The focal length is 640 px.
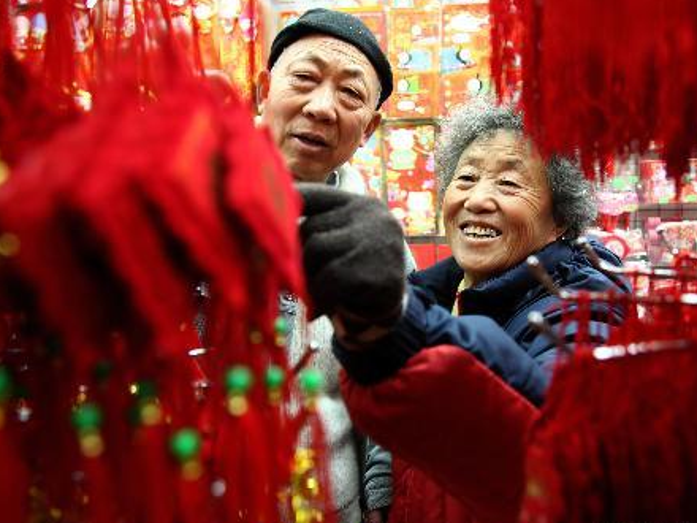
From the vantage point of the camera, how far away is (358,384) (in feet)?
2.15

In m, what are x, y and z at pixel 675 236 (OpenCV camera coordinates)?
(0.84, -0.06, 1.62)

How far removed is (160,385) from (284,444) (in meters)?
0.09

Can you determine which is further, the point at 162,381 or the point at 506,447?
the point at 506,447

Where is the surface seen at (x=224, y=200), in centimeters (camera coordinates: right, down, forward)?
(-6, -3, 32)

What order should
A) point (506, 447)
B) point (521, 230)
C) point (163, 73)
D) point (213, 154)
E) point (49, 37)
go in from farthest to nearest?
point (521, 230), point (506, 447), point (49, 37), point (163, 73), point (213, 154)

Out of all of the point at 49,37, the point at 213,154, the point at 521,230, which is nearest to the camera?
the point at 213,154

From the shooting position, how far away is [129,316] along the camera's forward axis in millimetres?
339

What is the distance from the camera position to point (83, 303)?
31 centimetres

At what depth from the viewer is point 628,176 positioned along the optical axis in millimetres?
1784

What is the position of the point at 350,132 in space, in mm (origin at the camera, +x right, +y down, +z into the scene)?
(4, -223, 1102)

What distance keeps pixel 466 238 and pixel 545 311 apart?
254 millimetres

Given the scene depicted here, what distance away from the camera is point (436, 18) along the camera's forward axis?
6.05ft

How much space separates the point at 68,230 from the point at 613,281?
833 millimetres

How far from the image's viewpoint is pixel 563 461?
0.51 metres

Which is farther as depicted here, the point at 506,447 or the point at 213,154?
the point at 506,447

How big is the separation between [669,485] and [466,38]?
154cm

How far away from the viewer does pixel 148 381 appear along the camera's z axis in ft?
1.22

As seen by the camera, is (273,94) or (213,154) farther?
(273,94)

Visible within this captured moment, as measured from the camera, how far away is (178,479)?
14.9 inches

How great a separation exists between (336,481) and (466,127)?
65cm

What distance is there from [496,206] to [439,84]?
921mm

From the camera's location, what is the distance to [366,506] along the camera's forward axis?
45.8 inches
